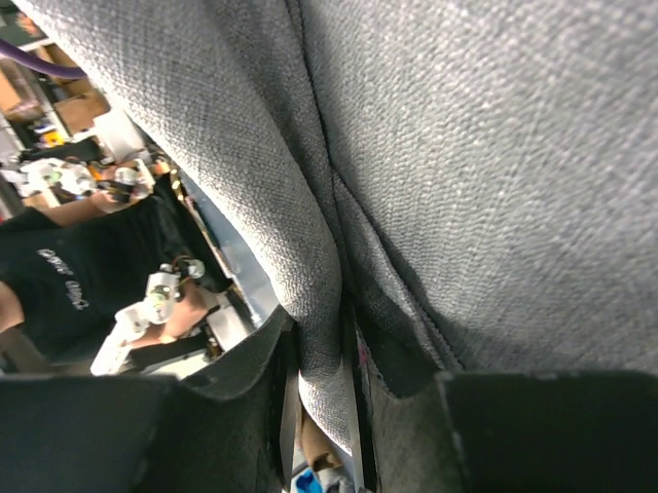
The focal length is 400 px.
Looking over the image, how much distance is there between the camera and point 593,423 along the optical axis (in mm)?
32

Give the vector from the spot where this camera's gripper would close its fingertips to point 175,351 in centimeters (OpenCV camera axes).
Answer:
(-35.6, 22.5, 79.6)

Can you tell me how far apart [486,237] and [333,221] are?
0.051 metres

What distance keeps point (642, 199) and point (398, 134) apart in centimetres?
4.2

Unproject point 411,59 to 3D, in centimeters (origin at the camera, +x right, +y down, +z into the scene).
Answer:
(1.3, -3.0, 6.4)

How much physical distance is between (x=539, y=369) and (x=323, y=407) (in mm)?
73

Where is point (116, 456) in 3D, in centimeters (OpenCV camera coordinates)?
(-1.7, 1.7, 3.2)

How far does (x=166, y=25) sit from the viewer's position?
72 mm

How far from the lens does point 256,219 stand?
9.3cm

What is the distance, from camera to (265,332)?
4.17 inches

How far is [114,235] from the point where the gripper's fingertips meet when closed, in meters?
0.940

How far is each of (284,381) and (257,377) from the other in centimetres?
3.3

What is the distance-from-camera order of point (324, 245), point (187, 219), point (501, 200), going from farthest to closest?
1. point (187, 219)
2. point (324, 245)
3. point (501, 200)

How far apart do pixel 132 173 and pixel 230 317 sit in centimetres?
39.5

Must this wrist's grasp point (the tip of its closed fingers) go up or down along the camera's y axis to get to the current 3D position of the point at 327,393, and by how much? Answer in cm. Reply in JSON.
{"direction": "down", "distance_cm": 2.4}

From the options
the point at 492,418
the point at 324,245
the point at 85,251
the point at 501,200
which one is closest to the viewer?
the point at 492,418

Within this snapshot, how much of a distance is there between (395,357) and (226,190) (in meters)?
0.052

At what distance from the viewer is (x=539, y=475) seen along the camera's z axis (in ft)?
0.097

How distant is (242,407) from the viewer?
6.0 centimetres

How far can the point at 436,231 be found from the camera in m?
0.082

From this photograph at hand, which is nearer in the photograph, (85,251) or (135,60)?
(135,60)

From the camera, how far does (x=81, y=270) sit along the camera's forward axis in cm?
85.7

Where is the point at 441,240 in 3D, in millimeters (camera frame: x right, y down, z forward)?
(23, -1, 82)

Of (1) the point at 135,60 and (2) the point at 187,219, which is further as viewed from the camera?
(2) the point at 187,219

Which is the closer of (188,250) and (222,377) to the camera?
(222,377)

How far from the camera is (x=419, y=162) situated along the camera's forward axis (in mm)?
75

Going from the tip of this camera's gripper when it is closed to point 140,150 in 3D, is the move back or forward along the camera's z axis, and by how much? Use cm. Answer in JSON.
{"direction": "forward", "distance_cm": 72.6}
